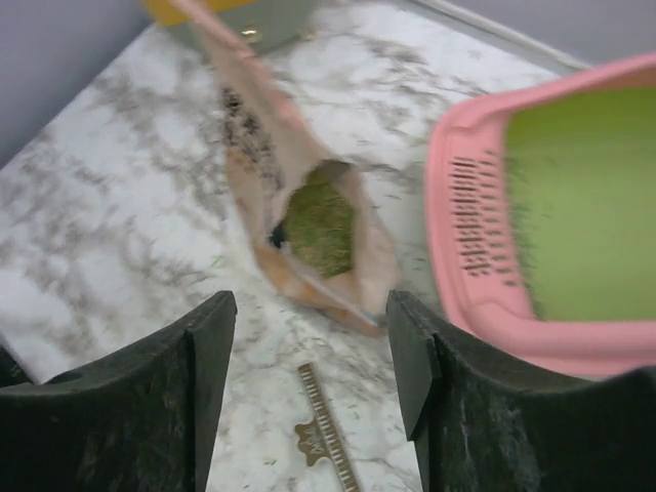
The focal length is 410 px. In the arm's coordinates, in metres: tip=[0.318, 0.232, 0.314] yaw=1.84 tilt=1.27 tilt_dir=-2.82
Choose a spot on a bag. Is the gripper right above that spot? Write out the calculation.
Bag: pixel (274, 154)
Where the gripper would land: (368, 369)
Offset right in the picture ≈ -0.049 m
Offset up in the picture ≈ 0.138 m
Picture right, in the arm's axes = (cos(yaw), sin(yaw)) = (cos(1.84), sin(1.84)) = (-0.266, 0.964)
Picture up, in the arm's axes = (-sin(yaw), cos(yaw)) = (-0.964, -0.266)
Move = offset right × picture right + offset up × picture up = -0.049 × (-0.266, 0.964) + 0.138 × (-0.964, -0.266) = (-0.120, -0.084) m
Goal = tip + move = (0.318, 0.232) + (-0.120, -0.084) = (0.198, 0.148) m
Length of the move = √((-0.120)² + (-0.084)²) = 0.146 m
Lined up (within 0.02 m)? 0.146 ≥ 0.02, so no
